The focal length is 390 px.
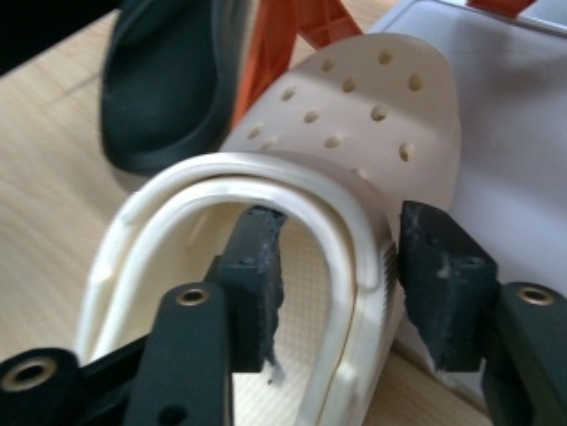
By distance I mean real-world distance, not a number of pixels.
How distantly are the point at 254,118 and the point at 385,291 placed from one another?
0.349ft

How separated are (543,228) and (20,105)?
1.233ft

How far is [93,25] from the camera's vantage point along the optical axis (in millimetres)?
374

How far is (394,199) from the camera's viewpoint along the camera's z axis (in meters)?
0.121

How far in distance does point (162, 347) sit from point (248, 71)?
184 mm

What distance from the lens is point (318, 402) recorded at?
107 mm

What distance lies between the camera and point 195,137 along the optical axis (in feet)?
0.759

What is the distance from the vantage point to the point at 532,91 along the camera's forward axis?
0.234m

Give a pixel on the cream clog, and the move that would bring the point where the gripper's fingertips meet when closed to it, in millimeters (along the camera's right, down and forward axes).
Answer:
(351, 134), offset (9, -36, 31)

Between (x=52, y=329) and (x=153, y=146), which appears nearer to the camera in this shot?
(x=52, y=329)

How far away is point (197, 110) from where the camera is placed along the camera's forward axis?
0.241m

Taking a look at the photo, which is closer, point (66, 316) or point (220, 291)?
point (220, 291)

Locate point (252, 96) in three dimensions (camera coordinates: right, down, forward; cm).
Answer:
(-1.7, -6.6, 21.9)

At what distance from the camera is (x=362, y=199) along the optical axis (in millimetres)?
90

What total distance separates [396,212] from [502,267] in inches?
3.62

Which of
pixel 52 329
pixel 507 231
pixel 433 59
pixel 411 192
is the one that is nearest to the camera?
pixel 411 192

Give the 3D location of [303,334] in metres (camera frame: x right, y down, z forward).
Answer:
(0.010, 0.058, 0.183)

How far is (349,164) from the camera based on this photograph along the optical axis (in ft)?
0.425
